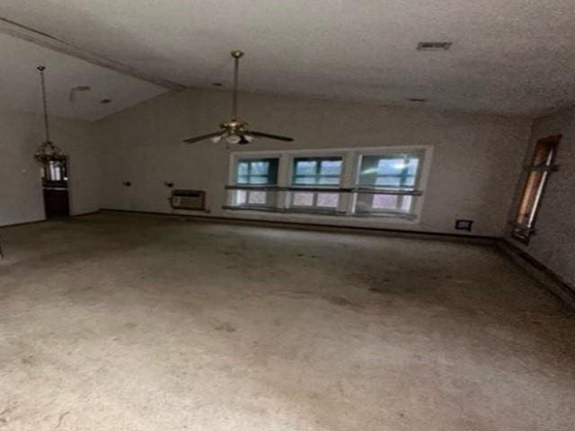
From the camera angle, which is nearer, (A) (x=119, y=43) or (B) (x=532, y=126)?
(A) (x=119, y=43)

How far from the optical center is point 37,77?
173 inches

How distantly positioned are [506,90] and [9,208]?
8053 millimetres

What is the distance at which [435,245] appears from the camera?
4.81 m

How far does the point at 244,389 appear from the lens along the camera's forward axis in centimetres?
162

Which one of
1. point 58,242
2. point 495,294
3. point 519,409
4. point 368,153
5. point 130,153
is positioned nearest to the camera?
point 519,409

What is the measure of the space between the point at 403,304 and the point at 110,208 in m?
7.32

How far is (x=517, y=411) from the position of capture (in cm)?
152

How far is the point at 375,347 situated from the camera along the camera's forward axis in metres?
2.05

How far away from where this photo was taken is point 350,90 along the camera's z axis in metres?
4.15

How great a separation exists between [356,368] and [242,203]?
5.05 m

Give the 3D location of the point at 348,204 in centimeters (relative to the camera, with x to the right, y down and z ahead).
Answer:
(117, -22, 564)

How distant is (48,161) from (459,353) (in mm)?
7802

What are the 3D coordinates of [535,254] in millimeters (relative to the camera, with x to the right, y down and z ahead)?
(3201, 505, 3770)

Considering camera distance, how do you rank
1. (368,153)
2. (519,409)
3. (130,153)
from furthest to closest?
(130,153) → (368,153) → (519,409)

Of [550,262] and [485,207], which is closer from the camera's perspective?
[550,262]

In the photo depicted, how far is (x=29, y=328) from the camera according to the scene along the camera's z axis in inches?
82.7

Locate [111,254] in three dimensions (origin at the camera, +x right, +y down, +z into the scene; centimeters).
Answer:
(-235, 52, 390)

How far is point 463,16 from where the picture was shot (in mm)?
1709

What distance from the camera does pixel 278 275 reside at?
11.0ft

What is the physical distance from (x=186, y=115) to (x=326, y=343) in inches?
228

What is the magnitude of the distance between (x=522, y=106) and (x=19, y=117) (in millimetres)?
8311

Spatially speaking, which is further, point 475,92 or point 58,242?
point 58,242
